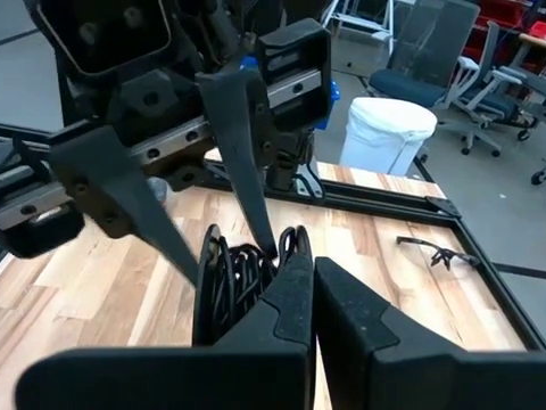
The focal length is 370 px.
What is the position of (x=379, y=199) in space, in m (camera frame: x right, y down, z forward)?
(0.219, -0.010, 0.756)

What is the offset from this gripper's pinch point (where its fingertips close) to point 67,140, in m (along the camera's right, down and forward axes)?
(-0.091, -0.044, 0.032)

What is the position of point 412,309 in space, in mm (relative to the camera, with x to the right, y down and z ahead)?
(205, 153, 536)

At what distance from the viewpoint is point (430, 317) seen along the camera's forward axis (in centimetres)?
53.0

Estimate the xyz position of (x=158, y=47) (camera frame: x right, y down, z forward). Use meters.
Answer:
(-0.048, -0.067, 0.156)

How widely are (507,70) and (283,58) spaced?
3.81 metres

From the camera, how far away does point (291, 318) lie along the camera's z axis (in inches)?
2.63

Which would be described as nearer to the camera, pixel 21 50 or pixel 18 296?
pixel 18 296

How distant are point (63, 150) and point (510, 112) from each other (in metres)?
3.88

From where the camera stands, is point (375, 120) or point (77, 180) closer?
point (77, 180)

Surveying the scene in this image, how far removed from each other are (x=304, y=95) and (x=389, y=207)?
579 millimetres

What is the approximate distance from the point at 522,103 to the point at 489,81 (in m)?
0.68

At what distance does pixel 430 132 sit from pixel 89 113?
6.107 ft

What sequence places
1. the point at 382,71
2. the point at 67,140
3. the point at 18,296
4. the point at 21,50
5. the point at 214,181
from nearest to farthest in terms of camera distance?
the point at 67,140, the point at 18,296, the point at 214,181, the point at 382,71, the point at 21,50

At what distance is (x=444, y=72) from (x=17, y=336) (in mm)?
2978

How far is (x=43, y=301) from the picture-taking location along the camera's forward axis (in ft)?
1.41

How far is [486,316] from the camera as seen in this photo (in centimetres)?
55.5

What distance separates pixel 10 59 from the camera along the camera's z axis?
2.85 meters

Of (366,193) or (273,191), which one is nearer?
(273,191)

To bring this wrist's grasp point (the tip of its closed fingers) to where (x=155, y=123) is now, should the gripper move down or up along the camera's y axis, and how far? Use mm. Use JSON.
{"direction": "up", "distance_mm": 56}

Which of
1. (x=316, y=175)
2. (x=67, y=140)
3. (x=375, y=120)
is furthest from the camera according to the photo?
(x=375, y=120)

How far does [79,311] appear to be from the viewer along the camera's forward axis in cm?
42.7

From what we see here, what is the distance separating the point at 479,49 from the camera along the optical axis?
11.282 ft

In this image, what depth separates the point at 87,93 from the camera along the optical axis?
0.502 feet

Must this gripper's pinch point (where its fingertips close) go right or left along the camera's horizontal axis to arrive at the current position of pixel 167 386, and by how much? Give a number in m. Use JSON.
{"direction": "left", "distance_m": 0.022}

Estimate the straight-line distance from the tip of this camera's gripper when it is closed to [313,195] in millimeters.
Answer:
594

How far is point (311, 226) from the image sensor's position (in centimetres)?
65.2
